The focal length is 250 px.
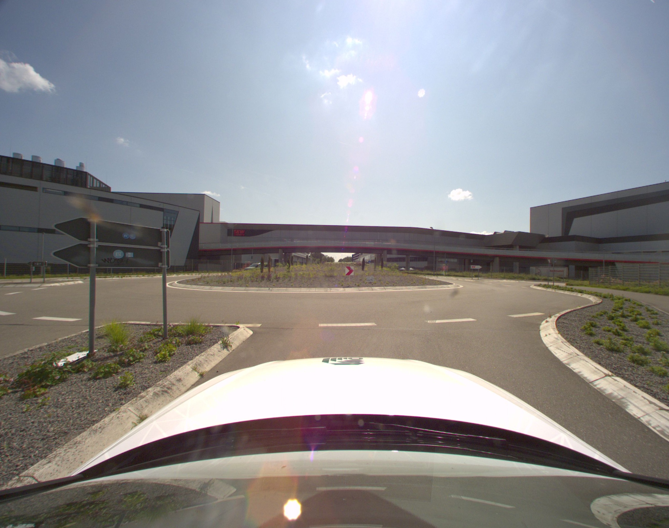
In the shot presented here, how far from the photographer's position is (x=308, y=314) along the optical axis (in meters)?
7.52

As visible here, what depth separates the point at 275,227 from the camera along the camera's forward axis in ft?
230

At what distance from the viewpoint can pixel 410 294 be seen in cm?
1217

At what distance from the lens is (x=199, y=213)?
57.2 metres

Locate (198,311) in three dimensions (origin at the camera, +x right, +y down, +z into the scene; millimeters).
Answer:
(-4390, 1520, 7803)

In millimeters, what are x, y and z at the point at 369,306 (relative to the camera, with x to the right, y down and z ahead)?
(1079, 1547, 8993)

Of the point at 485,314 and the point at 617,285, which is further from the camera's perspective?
the point at 617,285

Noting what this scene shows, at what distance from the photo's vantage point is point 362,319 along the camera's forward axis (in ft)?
22.5

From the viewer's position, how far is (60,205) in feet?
129

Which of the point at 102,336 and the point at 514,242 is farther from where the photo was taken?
the point at 514,242

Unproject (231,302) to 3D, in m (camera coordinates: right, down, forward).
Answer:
(-4.11, 1.51, 9.57)

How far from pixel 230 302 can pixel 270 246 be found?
50455mm

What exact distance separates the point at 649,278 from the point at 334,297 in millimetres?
23527

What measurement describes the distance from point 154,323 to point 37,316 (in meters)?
4.50

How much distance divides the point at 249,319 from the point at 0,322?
624 cm

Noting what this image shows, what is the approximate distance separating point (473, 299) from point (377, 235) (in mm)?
60812

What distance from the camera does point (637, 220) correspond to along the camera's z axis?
74611 mm

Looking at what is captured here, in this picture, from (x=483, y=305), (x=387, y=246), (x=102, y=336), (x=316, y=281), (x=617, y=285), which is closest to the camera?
(x=102, y=336)

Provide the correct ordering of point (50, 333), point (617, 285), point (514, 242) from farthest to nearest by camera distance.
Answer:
point (514, 242), point (617, 285), point (50, 333)

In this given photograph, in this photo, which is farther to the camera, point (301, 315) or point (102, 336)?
point (301, 315)

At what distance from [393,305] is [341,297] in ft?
8.72

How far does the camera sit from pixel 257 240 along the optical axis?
70715 mm

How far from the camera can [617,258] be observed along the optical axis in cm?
4344
